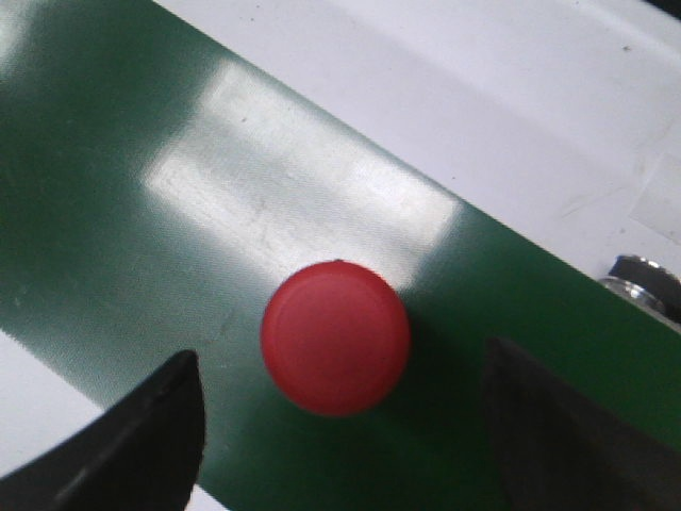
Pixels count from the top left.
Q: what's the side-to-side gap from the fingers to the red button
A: 0.4 centimetres to the left
